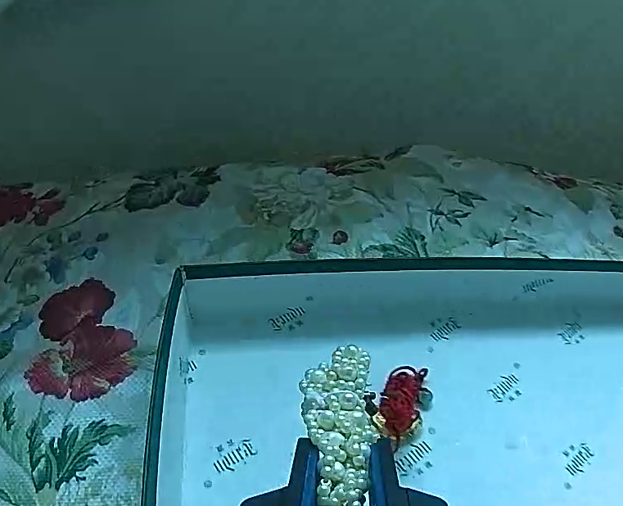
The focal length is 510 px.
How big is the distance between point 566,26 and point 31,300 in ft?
1.540

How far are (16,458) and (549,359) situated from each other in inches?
10.20

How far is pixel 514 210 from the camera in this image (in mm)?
329

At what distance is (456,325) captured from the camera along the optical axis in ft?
0.801

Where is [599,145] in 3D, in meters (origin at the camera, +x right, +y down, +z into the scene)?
(0.293, -0.122, 0.456)

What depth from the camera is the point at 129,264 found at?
30.1cm

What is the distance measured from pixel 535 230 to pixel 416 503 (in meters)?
0.272

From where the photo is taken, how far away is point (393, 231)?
30.3 cm

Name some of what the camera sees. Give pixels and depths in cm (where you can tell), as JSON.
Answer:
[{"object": "white-lined tray", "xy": [517, 282], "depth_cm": 24.0}, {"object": "pearl bracelet", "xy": [339, 434]}]

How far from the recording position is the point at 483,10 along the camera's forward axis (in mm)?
369

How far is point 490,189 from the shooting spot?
1.142 feet

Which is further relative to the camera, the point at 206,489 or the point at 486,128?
the point at 486,128

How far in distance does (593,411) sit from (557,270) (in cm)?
7.4

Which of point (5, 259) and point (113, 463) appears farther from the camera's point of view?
point (5, 259)

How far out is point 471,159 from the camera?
14.99 inches

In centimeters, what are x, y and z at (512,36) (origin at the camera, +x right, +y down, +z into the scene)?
(16.7, -19.3, 38.4)

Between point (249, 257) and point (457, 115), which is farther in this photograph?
point (457, 115)

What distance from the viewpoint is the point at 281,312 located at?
23.8 cm
